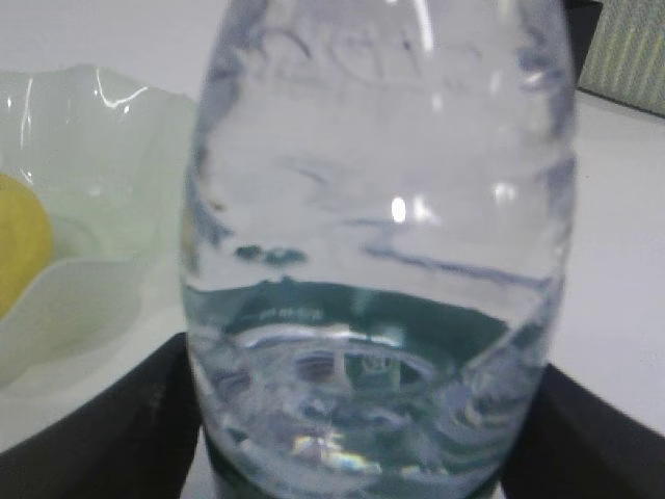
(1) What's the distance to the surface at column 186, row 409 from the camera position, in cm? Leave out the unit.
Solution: 10.7
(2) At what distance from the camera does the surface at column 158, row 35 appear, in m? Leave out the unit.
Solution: 0.511
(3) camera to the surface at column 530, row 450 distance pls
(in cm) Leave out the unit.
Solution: 9.4
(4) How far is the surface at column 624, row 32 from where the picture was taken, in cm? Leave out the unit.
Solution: 40.1
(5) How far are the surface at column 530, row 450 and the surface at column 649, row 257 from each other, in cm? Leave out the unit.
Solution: 21.6
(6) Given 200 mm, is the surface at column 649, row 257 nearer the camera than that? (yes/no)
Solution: no
